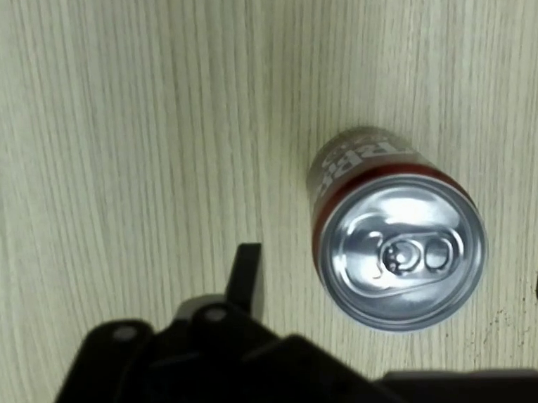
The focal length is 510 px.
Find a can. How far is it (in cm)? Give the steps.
Pixel: (399, 228)
Opposite edges: (333, 299), (439, 169)
Size in pixels = sqrt((439 - 333)^2 + (299 - 169)^2) = 168 px
Real size: about 5.6 cm
Distance = focal length * real size / size in pixels = 510 * 5.6 / 168 = 17.0 cm
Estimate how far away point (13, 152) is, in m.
0.262
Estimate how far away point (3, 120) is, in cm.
25.7
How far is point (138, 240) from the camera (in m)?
0.275
